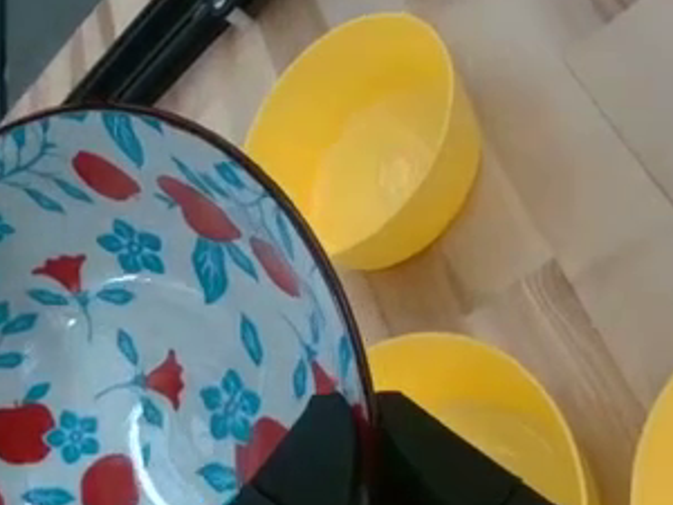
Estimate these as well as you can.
The point at [189, 333] has a depth from the camera of 14.7 centimetres.
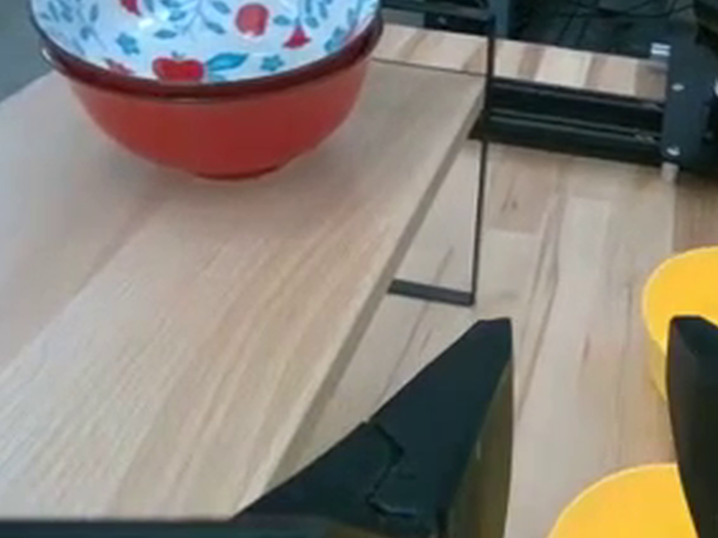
The point at [430, 181] has a depth from the camera of 32.8 centimetres.
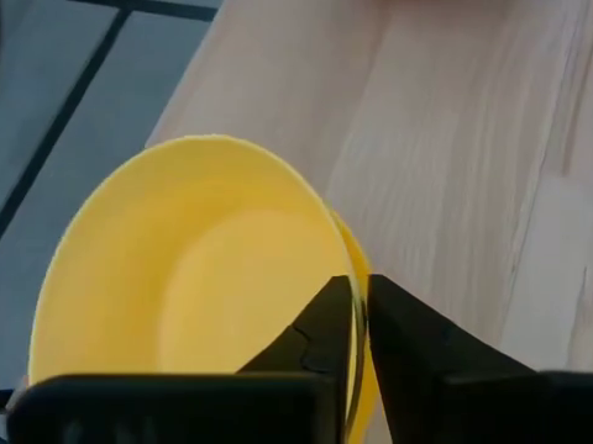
The point at [378, 158] has a depth from the camera of 18.5 centimetres.
